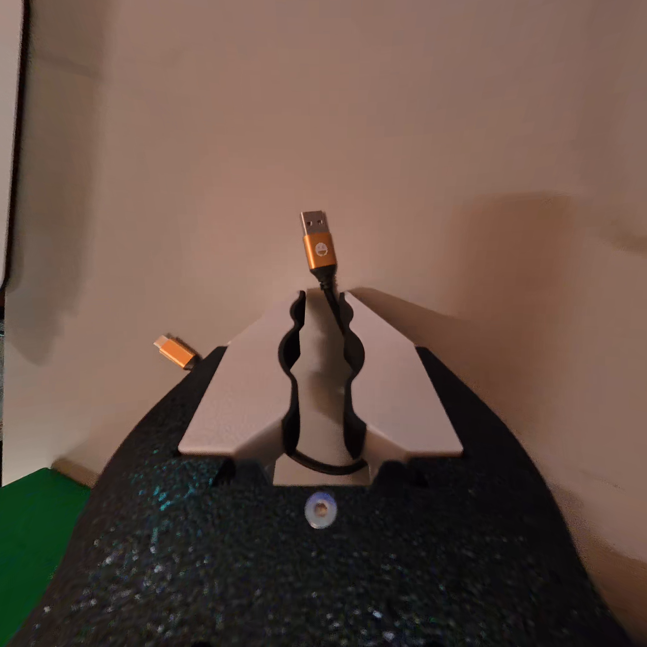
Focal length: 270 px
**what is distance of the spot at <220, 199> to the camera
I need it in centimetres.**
16.2 cm.

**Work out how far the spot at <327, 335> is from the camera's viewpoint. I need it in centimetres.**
16.1 cm.

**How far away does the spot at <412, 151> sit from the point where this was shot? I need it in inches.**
5.3 in.

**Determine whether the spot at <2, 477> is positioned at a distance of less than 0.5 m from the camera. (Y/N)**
Y.

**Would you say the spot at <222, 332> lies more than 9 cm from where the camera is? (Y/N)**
Y.

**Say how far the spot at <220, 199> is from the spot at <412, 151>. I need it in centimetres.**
11.0 cm.

